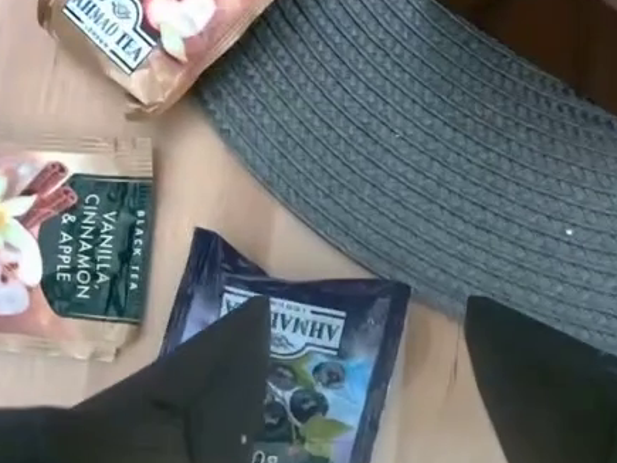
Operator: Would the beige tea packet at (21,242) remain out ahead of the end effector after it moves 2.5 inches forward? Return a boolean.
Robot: False
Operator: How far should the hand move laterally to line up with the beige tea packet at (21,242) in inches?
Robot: Left by 4.0 inches.
